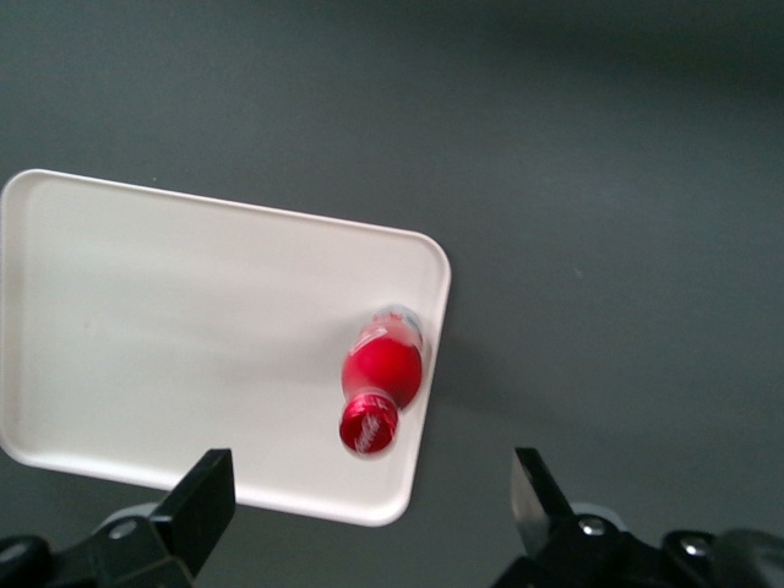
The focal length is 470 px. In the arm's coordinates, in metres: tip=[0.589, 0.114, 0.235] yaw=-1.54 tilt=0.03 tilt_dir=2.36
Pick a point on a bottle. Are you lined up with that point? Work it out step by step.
Bottle: at (382, 366)
Spot straight below the gripper: (387, 348)
Error right in the picture ≈ -0.002 m
Error up in the picture ≈ -0.007 m
Picture right, in the arm's axes = (cos(yaw), sin(yaw)) = (cos(-1.54), sin(-1.54)) = (0.031, -1.000)
Picture up, in the arm's axes = (-sin(yaw), cos(yaw)) = (1.000, 0.031)
Move = error right · picture right + error up · picture up = -0.002 · (0.031, -1.000) + (-0.007) · (1.000, 0.031) = (-0.007, 0.002) m
New position = tip + move = (0.589, 0.114) + (-0.007, 0.002) = (0.582, 0.116) m
Length of the move = √((-0.007)² + 0.002²) = 0.007 m
Lined up (within 0.02 m)? 0.007 < 0.02, so yes
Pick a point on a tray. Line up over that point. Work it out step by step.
Tray: at (178, 325)
Spot straight below the gripper: (387, 348)
Error right in the picture ≈ -0.188 m
Error up in the picture ≈ -0.008 m, ignoring height (the point only appears above the landing spot because of the viewpoint)
Picture right, in the arm's axes = (cos(yaw), sin(yaw)) = (cos(-1.54), sin(-1.54)) = (0.031, -1.000)
Picture up, in the arm's axes = (-sin(yaw), cos(yaw)) = (1.000, 0.031)
Move = error right · picture right + error up · picture up = -0.188 · (0.031, -1.000) + (-0.008) · (1.000, 0.031) = (-0.014, 0.188) m
New position = tip + move = (0.589, 0.114) + (-0.014, 0.188) = (0.575, 0.302) m
Length of the move = √((-0.014)² + 0.188²) = 0.189 m
Lined up before moving (within 0.02 m)? 0.189 ≥ 0.02, so no
